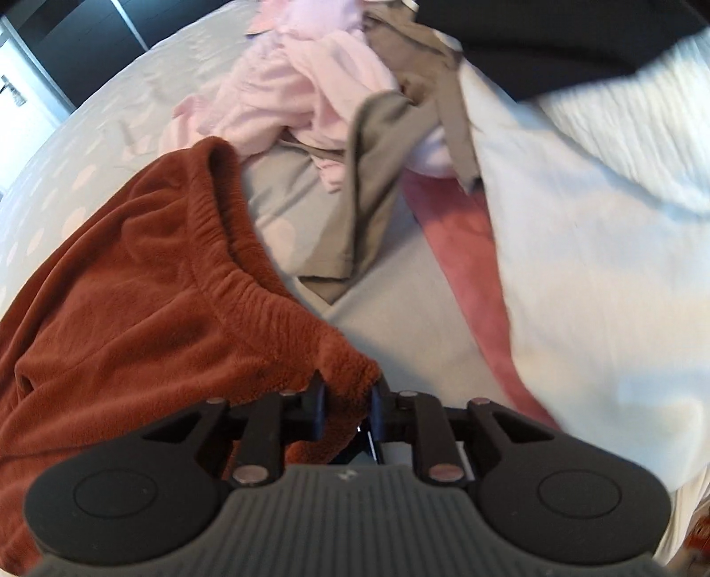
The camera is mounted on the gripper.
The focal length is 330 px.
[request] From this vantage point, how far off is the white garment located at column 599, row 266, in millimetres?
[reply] 116 millimetres.
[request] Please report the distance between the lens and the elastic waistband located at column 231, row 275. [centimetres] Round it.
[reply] 20 centimetres.
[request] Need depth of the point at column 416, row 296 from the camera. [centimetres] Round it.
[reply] 22 centimetres.
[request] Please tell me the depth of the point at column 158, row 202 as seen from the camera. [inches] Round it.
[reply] 11 inches.
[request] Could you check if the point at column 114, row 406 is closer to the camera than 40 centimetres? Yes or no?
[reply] Yes.
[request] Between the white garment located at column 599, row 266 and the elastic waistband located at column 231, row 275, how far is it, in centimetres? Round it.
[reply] 20 centimetres.
